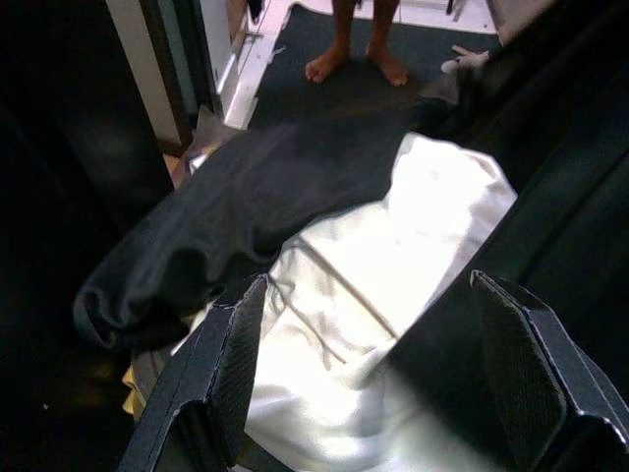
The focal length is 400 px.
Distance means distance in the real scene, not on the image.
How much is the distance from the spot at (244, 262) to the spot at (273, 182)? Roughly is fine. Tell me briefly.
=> Looks like 5 centimeters.
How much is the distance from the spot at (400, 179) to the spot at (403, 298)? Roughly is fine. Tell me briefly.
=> Looks like 8 centimeters.
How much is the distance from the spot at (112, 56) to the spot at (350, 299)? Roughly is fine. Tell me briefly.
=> Looks like 23 centimeters.
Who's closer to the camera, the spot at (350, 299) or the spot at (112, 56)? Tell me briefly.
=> Going with the spot at (350, 299).
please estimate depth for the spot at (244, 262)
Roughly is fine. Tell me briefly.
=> Approximately 23 centimeters.
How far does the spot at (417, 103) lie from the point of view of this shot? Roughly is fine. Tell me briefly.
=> 29 centimeters or so.
